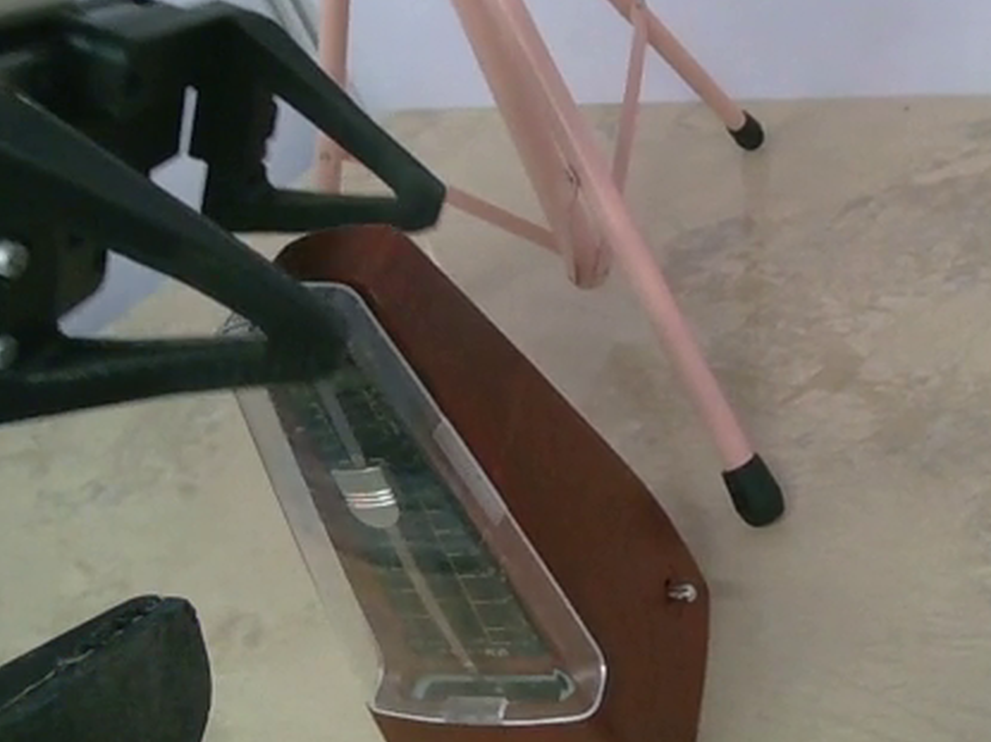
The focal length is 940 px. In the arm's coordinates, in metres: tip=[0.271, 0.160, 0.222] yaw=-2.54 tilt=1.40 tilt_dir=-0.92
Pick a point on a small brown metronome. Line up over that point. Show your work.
Small brown metronome: at (512, 588)
Spot straight below the gripper: below the picture
Offset right in the picture ≈ -0.066 m
Offset up in the picture ≈ 0.102 m
Picture right, in the arm's axes = (cos(yaw), sin(yaw)) = (cos(-2.54), sin(-2.54)) = (-0.824, -0.566)
Picture up, in the arm's axes = (-sin(yaw), cos(yaw)) = (0.566, -0.824)
Move = offset right * picture right + offset up * picture up = -0.066 * (-0.824, -0.566) + 0.102 * (0.566, -0.824) = (0.112, -0.047) m
Target = tip + move = (0.271, 0.160) + (0.112, -0.047) = (0.383, 0.113) m
Length of the move = sqrt(0.112^2 + (-0.047)^2) = 0.121 m
Lined up before the move (within 0.02 m)? 0.121 >= 0.02, so no
